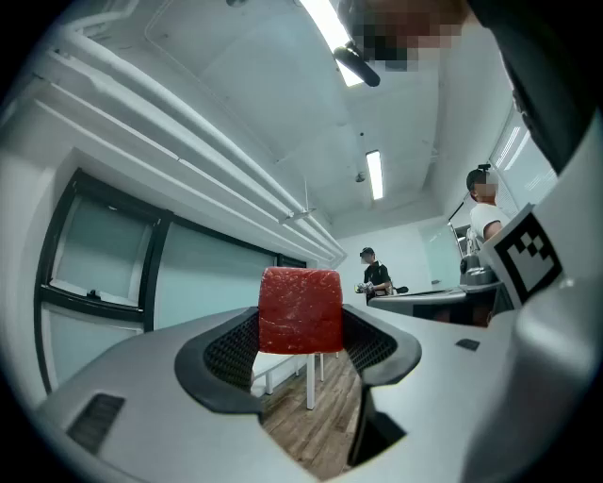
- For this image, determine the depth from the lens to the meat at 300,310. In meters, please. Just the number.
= 0.10
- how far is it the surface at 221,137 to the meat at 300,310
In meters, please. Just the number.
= 1.06
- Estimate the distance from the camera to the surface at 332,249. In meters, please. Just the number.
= 3.00
